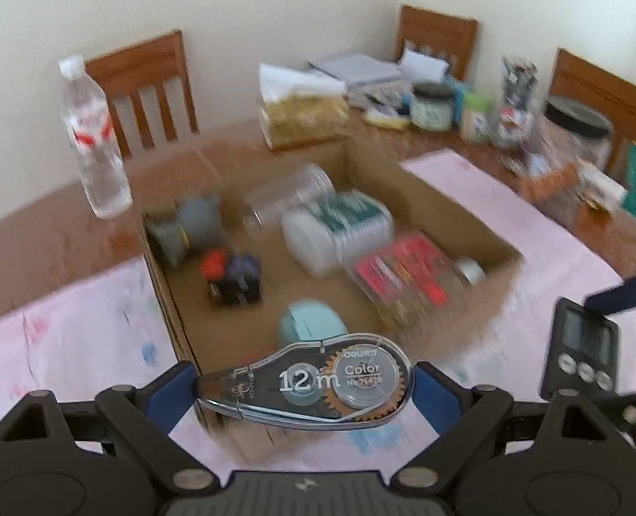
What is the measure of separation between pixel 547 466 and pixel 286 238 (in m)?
0.308

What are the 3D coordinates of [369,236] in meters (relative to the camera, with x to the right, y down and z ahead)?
(0.045, -0.019, 0.329)

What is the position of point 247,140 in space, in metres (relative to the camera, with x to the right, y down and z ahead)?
(-0.114, -0.194, 0.596)

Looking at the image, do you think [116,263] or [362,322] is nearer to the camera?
[362,322]

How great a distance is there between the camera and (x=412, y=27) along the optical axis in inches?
50.83

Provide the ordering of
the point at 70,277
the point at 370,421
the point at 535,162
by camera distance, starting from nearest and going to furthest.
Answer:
the point at 370,421 < the point at 70,277 < the point at 535,162

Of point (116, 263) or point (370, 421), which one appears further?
point (116, 263)

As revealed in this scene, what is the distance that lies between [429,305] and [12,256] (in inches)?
20.93

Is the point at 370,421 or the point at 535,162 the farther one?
the point at 535,162

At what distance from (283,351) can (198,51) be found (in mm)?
1243

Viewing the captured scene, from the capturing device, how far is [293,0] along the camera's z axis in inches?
44.92

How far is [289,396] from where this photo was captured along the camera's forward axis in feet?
0.440

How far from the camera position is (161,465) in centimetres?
6.0

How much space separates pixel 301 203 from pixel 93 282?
0.237 metres

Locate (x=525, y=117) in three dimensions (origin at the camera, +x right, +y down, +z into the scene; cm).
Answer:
(32.3, -22.1, 50.5)

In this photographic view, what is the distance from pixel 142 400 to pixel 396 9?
1.725 m

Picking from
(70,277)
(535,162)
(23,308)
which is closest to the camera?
(23,308)

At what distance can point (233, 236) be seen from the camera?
38.9 cm

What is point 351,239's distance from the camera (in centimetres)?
32.0

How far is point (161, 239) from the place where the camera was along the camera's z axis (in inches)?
12.49

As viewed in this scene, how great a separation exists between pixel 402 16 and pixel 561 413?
1.621m

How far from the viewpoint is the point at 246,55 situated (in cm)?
118.6

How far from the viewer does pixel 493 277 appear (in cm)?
24.3
